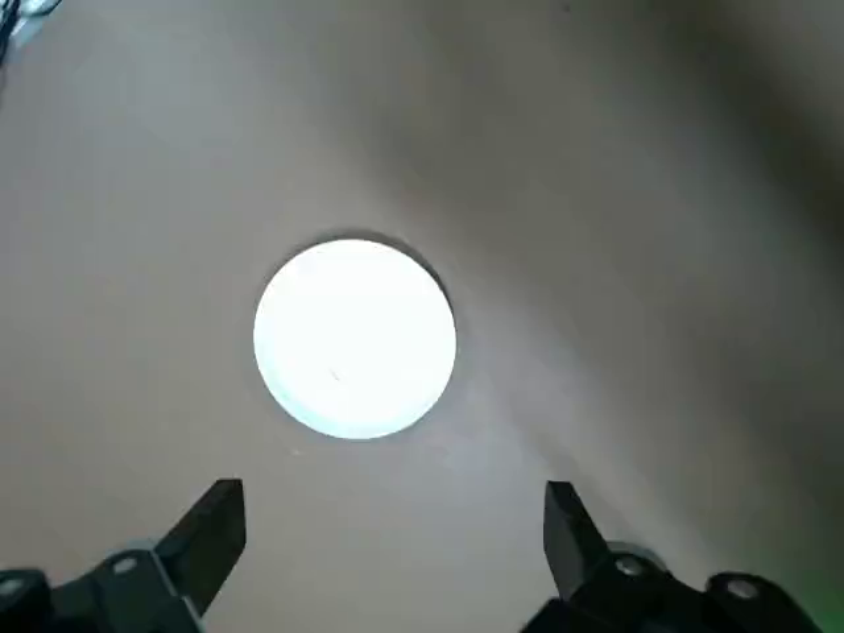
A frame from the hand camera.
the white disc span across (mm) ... 186
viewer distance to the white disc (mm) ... 481
